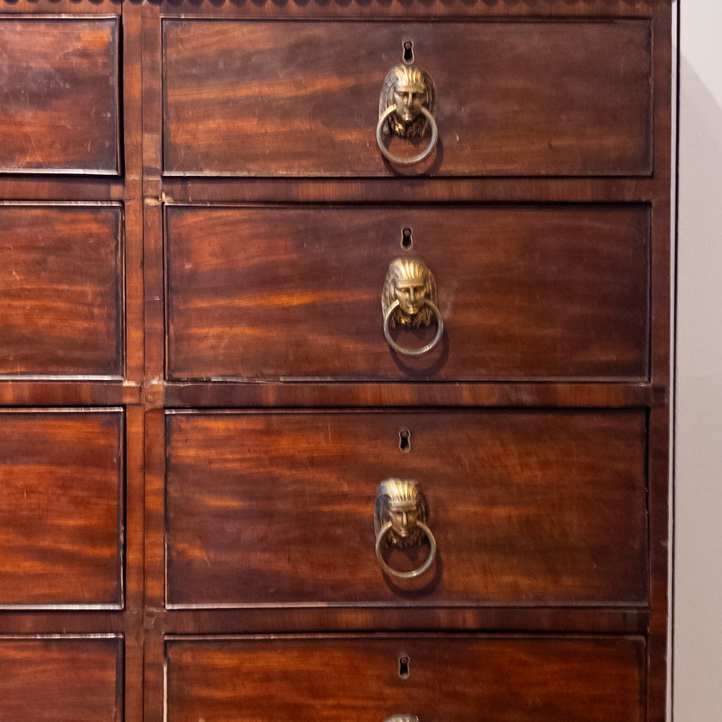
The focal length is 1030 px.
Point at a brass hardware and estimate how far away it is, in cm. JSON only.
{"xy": [407, 110], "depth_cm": 98.4}
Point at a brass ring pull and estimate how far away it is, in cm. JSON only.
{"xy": [402, 523], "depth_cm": 98.8}
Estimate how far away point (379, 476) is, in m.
1.017
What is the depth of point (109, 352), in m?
1.010
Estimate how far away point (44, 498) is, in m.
1.005
